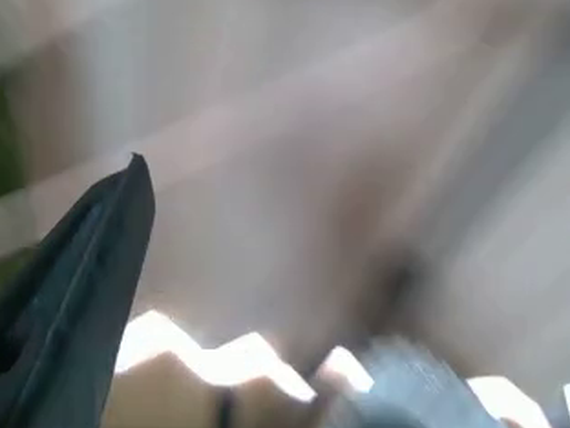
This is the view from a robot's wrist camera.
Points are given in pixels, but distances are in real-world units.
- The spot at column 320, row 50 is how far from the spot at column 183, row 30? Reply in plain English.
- A string stretched from the spot at column 183, row 30 to the spot at column 320, row 50 would measure 123 mm.
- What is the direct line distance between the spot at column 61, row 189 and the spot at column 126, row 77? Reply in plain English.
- As the crow flies, the spot at column 61, row 189 to the spot at column 126, row 77 is 217 mm.
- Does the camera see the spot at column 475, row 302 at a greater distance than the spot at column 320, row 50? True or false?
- True.
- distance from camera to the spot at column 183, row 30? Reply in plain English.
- The spot at column 183, row 30 appears at a camera distance of 520 mm.
